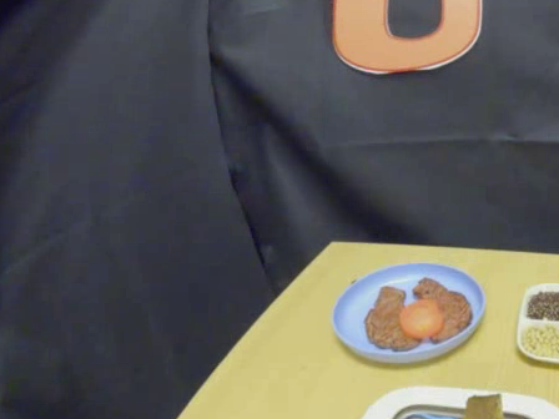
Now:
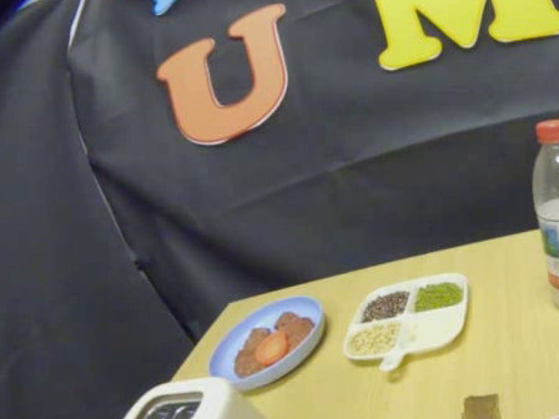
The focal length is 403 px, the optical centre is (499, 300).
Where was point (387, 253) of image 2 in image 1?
[527, 241]
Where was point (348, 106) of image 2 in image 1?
[533, 83]
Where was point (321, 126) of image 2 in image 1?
[502, 94]
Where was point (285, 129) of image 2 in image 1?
[457, 82]
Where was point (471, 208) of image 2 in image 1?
out of view
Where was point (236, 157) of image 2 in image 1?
[390, 94]
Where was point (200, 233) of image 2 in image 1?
[316, 163]
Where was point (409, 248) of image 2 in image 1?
[552, 243]
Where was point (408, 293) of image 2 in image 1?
out of view
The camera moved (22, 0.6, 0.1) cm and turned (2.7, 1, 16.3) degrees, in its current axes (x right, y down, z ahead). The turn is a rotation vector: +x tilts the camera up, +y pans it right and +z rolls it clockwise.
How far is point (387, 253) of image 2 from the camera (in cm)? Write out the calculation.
In image 1: (527, 241)
Lens distortion: too large to triangulate
Depth ~ 79.5 cm
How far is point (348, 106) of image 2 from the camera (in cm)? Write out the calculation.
In image 1: (533, 83)
Lens distortion: too large to triangulate
Depth ~ 63.1 cm
